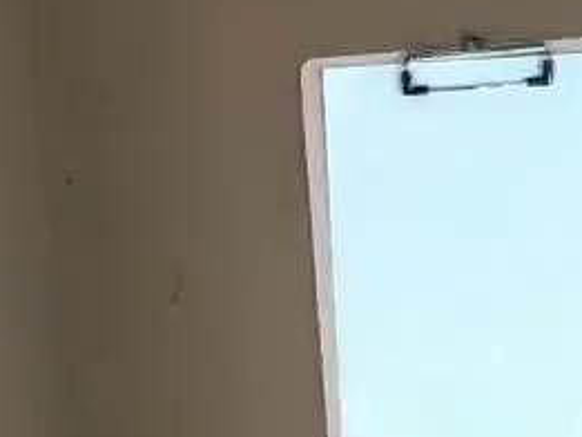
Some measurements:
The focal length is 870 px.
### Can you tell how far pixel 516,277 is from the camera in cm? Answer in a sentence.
Relative to the camera, pixel 516,277 sits at a depth of 58.0 centimetres.

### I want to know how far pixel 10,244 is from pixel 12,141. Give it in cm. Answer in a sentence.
As the crow flies, pixel 10,244 to pixel 12,141 is 6.7 centimetres.

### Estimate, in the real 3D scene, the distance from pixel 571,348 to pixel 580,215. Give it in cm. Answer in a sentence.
Measured point to point, pixel 571,348 and pixel 580,215 are 8.8 centimetres apart.

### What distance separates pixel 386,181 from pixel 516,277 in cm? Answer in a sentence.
A string stretched from pixel 386,181 to pixel 516,277 would measure 10.6 centimetres.

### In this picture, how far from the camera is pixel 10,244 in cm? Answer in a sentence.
The depth of pixel 10,244 is 55.0 centimetres.

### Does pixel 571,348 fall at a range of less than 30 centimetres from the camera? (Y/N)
N

